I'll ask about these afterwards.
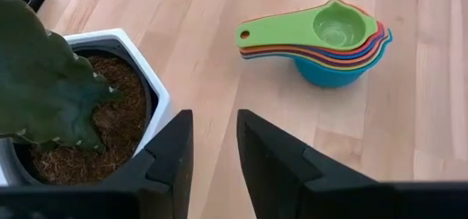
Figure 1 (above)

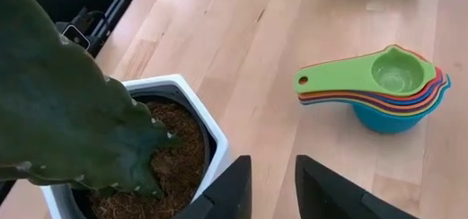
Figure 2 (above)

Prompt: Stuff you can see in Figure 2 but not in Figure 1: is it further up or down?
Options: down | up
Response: up

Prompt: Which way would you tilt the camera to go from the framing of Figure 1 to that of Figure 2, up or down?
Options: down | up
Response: up

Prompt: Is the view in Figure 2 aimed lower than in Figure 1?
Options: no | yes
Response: no

